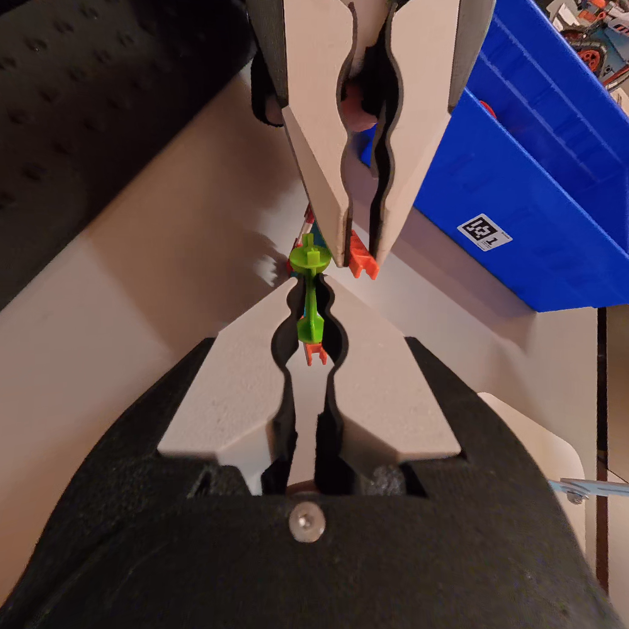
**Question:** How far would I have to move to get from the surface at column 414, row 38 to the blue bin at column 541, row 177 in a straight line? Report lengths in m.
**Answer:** Somewhere around 0.167 meters.

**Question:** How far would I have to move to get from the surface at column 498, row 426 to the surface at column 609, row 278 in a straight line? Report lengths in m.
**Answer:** Somewhere around 0.297 meters.

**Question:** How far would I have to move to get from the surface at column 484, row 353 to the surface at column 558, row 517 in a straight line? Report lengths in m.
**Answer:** Somewhere around 0.273 meters.

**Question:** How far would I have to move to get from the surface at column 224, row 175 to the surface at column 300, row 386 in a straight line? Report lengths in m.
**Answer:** Somewhere around 0.161 meters.

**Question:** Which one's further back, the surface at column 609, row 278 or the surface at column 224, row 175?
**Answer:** The farther one is the surface at column 609, row 278.

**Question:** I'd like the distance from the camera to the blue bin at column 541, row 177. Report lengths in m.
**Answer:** The camera is 0.222 meters from the blue bin at column 541, row 177.

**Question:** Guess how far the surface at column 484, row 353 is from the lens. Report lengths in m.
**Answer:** Its depth is about 0.301 meters.

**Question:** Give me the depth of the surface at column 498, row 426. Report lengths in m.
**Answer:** Its depth is about 0.070 meters.

